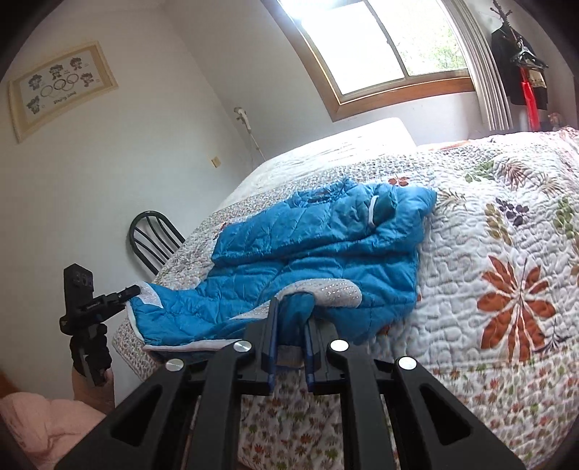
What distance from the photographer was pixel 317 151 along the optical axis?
104.2cm

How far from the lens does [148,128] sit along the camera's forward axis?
126.2cm

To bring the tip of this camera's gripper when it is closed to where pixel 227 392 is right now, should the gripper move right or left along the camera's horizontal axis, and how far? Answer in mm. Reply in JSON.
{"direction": "left", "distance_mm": 19}

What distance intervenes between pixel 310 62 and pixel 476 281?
208.8 centimetres

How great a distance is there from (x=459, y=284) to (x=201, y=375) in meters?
0.279

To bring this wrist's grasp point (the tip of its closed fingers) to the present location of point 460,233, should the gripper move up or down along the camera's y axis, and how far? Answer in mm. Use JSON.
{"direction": "up", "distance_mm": 56}

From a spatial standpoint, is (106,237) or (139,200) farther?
(139,200)

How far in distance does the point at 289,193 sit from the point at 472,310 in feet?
2.067

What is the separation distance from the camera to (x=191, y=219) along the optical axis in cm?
159.5

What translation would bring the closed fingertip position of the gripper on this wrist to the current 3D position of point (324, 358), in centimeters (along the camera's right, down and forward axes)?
(1.2, 0.6, -5.2)

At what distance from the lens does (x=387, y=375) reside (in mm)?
66

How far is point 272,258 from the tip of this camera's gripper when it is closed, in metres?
0.288

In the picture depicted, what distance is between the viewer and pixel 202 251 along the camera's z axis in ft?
2.319

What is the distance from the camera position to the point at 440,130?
1410mm

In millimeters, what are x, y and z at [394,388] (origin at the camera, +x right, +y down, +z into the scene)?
(37, 50, 61)

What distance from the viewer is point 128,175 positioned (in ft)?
3.770

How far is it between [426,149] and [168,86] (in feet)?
6.723

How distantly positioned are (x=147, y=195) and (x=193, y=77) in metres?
1.398

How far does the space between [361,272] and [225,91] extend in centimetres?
234.1

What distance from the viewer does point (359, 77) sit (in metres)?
1.495

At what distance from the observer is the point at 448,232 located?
0.890 feet

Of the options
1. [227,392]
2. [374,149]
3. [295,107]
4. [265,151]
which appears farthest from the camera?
[265,151]

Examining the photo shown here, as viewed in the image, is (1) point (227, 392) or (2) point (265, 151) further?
(2) point (265, 151)

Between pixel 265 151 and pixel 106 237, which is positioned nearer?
pixel 106 237

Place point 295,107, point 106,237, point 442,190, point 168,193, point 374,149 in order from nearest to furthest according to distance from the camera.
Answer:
point 442,190 < point 374,149 < point 106,237 < point 168,193 < point 295,107

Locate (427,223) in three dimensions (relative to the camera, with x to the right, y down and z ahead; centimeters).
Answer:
(22.6, -3.9, 31.3)

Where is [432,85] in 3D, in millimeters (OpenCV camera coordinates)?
(1208, -1365, 1198)
